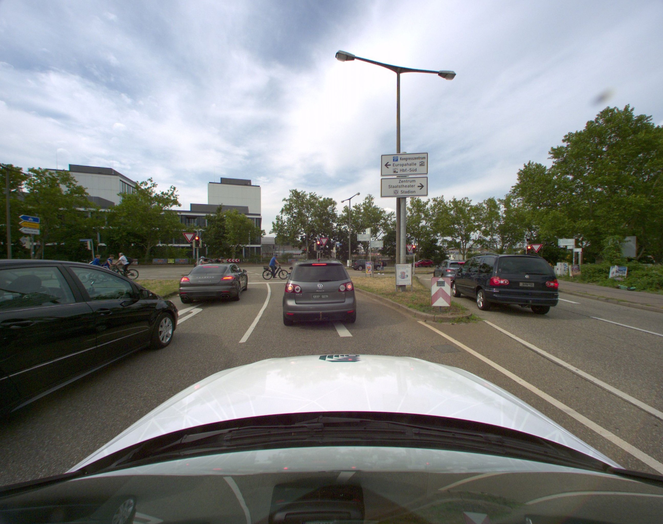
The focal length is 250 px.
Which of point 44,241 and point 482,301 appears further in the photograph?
point 44,241

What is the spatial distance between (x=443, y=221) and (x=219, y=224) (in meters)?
40.6

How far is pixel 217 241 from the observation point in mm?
40695

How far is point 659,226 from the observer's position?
35.1 m

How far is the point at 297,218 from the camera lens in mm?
42447

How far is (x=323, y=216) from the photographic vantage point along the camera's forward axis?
42811mm

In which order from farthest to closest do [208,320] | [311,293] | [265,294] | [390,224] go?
[390,224] → [265,294] → [208,320] → [311,293]

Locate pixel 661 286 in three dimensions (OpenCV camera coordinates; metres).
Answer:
(16.49, 1.28, 12.58)

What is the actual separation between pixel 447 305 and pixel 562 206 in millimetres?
39310

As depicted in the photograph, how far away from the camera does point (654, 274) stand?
44.8 ft

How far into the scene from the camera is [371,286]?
39.2 ft

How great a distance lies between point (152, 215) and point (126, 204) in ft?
11.5

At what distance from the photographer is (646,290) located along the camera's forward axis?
12425 millimetres

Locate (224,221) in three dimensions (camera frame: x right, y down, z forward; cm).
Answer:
(-1856, -641, 4138)

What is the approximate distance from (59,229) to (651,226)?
87.3 m

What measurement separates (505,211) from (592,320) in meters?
61.3

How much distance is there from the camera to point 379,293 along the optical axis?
390 inches

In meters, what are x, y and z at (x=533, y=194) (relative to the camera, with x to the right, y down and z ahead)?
(28.16, -9.36, 35.45)

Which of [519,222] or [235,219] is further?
[519,222]

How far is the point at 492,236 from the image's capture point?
59.2 meters

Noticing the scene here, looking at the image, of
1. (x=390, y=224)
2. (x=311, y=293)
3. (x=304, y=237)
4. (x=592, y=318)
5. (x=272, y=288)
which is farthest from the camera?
(x=390, y=224)

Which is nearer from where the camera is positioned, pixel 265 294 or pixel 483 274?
pixel 483 274

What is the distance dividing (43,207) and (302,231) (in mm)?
34755
